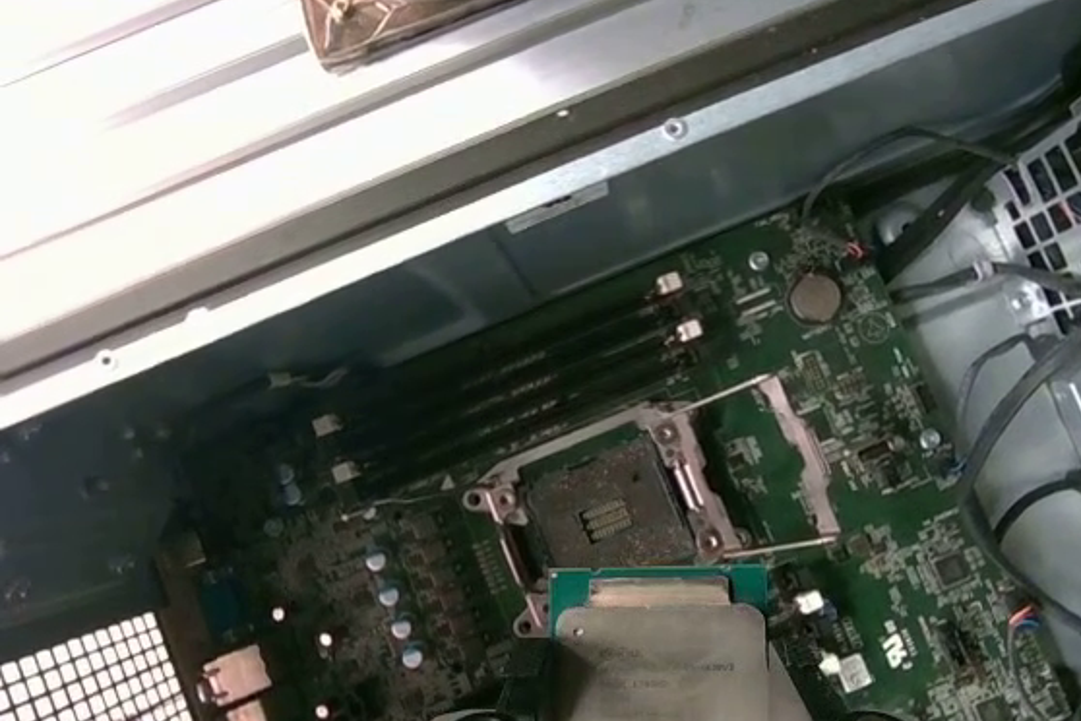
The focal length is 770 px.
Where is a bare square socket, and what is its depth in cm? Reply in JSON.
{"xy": [607, 518], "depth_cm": 31.1}
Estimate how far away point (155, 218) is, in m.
0.347
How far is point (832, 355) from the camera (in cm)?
31.8
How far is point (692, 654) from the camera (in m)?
0.155
